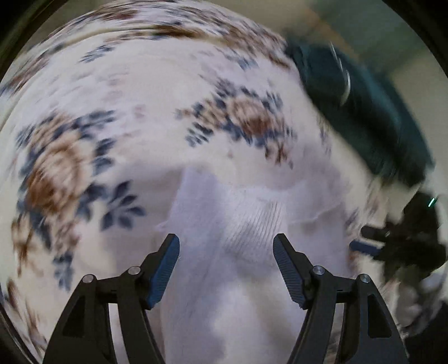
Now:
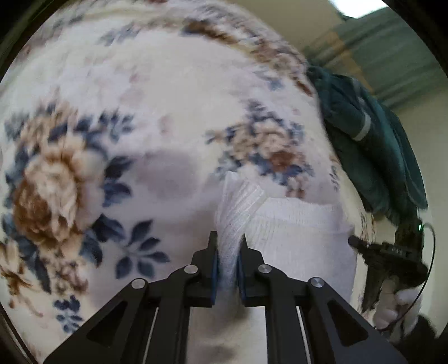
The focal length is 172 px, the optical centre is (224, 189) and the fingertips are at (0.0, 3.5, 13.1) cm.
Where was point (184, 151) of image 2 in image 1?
[156, 127]
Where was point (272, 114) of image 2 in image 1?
[244, 88]
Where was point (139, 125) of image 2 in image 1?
[118, 115]
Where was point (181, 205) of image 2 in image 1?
[154, 168]
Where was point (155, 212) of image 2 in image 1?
[133, 175]
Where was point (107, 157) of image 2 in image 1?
[95, 141]
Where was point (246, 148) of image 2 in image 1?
[217, 118]
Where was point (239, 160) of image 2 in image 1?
[210, 129]
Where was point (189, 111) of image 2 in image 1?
[160, 97]
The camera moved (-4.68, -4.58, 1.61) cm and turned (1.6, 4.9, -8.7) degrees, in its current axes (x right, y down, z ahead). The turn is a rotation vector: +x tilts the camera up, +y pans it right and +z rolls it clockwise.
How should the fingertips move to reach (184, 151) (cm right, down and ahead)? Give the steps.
Match in image 1: (156, 127)
Lens distortion: too large to triangulate
Estimated depth ~ 17.0 cm
Right of the camera ~ -4.1 cm
Down from the camera ~ -3.9 cm
From the fingertips = (right, down, depth) - fingertips = (-4.1, -3.9, 17.0) - (0.0, 3.5, 13.1) = (-4.1, -7.4, 3.9) cm
Would the fingertips close on that exact spot? no
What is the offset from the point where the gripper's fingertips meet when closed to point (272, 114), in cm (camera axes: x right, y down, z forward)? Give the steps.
Match in image 1: (244, 88)
Lens distortion: large, but it mostly cancels out here
Corrected for the turn = (244, 88) rotated by (-1.6, -4.9, 8.7) degrees = (243, 98)
Parallax in x = 243 - 272 = -29 px
Pixels from centre = 243 - 224 = 19 px
Depth = (focal length * move right - pixels from centre * move ahead) / parallax = (172 * (-4.68) - 19 * 1.61) / (-29) = (-804.96 - 30.59) / (-29) = -835.55 / (-29) = 28.8 cm
Right of the camera ~ 8.8 cm
Down from the camera ~ -14.1 cm
From the fingertips = (right, down, depth) - fingertips = (8.8, -14.1, 28.8) - (0.0, 3.5, 13.1) = (8.8, -17.6, 15.7) cm
Would the fingertips close on that exact spot? no
